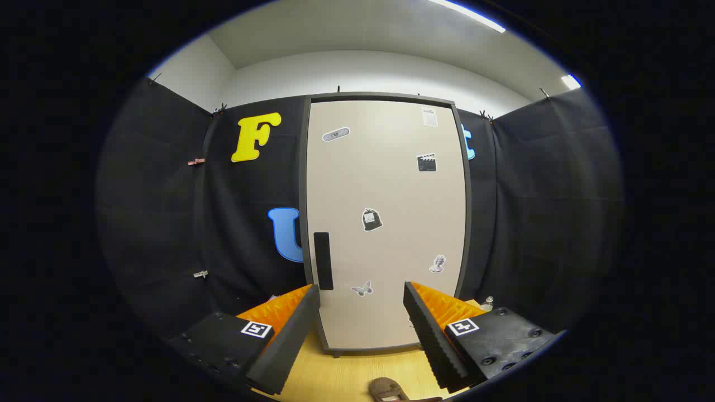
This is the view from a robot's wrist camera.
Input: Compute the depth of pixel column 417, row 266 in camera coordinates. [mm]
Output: Around 373 millimeters
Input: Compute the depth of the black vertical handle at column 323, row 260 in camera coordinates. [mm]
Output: Around 368 millimeters
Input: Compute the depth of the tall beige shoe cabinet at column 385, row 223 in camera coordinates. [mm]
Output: Around 369 millimeters
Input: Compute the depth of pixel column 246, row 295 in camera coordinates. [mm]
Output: Around 804 millimeters
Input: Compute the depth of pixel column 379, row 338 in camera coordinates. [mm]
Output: Around 387 millimeters
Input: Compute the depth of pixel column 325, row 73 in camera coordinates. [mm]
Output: Around 907 millimeters
